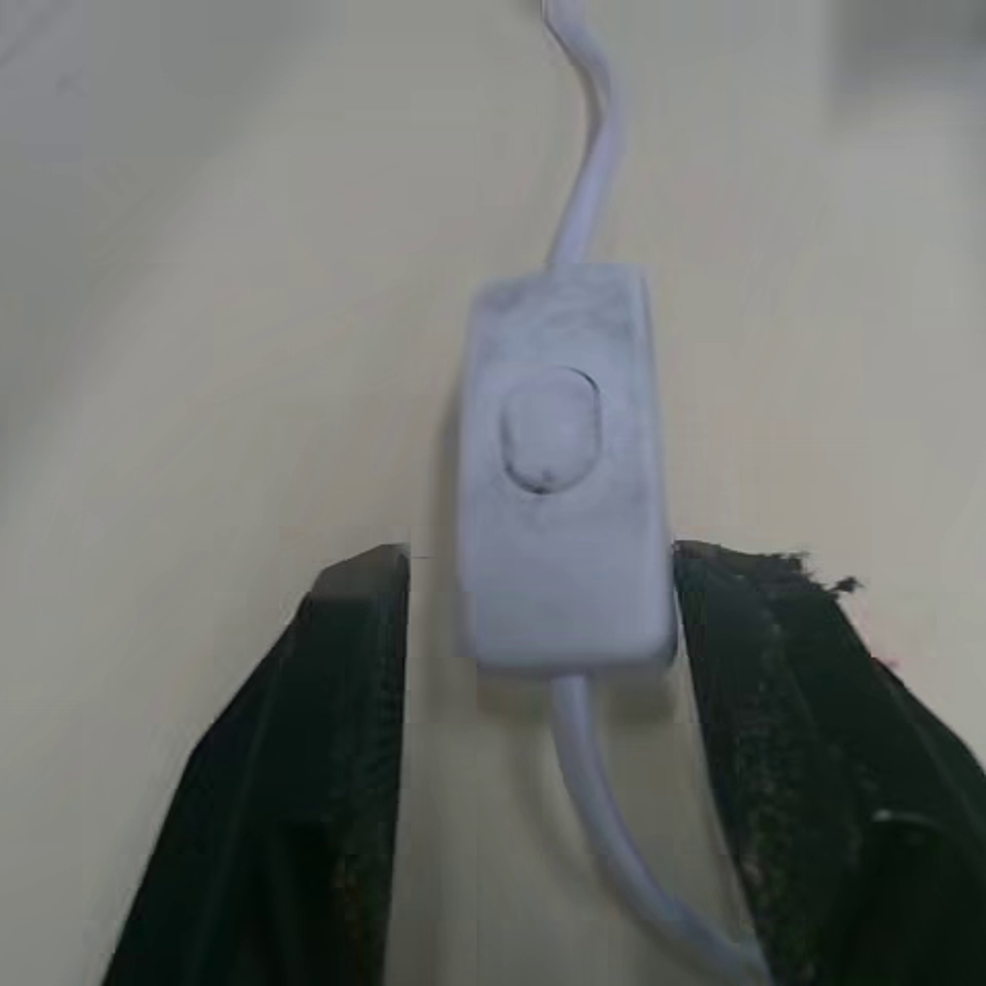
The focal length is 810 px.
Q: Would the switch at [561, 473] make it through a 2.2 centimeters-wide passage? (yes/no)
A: yes
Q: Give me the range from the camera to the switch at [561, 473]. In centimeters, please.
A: 10
